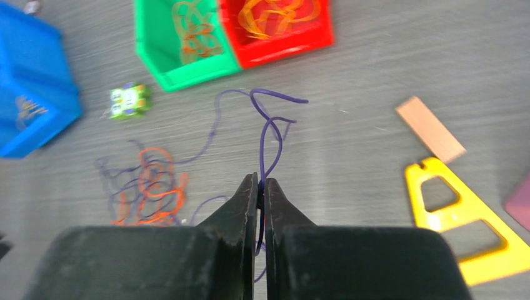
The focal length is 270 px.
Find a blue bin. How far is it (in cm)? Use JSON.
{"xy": [39, 92], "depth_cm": 41.2}
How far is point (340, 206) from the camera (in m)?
0.32
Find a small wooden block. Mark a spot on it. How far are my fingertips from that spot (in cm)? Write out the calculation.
Where the fingertips would meet: at (260, 181), depth ≈ 14.9 cm
Small wooden block: at (444, 146), depth ≈ 28.1 cm
Forward = object depth − fingertip depth = 28.1 − 14.9 = 13.2 cm
Right of the fingertips ≈ 19.0 cm
Down from the fingertips ≈ -2.1 cm
Distance = √(forward² + right² + down²) = √(13.2² + 19.0² + (-2.1)²) = 23.2 cm
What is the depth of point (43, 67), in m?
0.45
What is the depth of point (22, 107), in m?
0.52
